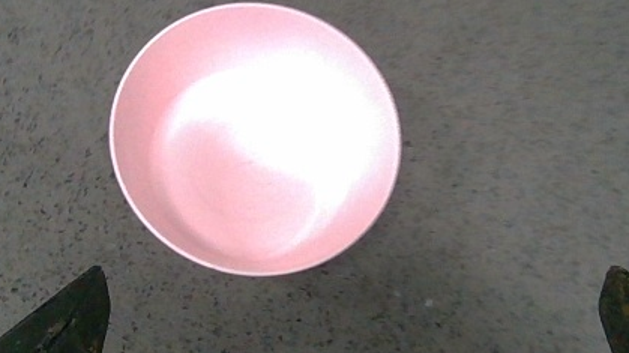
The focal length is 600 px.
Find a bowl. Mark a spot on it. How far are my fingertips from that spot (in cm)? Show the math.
Where the fingertips would meet: pixel (341, 282), depth ≈ 10.0 cm
Bowl: pixel (257, 137), depth ≈ 29.2 cm
Ahead = object depth − fingertip depth = 29.2 − 10.0 = 19.2 cm
Right of the fingertips ≈ -2.6 cm
Down from the fingertips ≈ -2.8 cm
Straight-line distance = √(ahead² + right² + down²) = √(19.2² + (-2.6)² + (-2.8)²) = 19.6 cm
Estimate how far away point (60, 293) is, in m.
0.090
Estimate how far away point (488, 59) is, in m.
0.332
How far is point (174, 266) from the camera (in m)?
0.266
